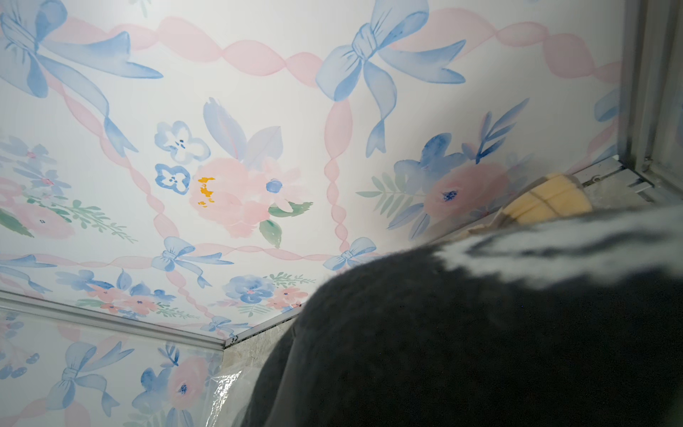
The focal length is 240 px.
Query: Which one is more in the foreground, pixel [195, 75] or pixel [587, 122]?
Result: pixel [195, 75]
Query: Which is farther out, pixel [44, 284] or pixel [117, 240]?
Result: pixel [44, 284]
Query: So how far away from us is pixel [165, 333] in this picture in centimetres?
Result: about 81.6 centimetres
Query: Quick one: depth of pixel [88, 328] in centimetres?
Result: about 69.4 centimetres
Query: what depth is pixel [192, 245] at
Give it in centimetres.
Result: about 53.1 centimetres
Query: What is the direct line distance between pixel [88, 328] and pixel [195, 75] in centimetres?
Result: about 81.5 centimetres
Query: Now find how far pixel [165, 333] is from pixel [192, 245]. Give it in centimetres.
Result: about 49.2 centimetres
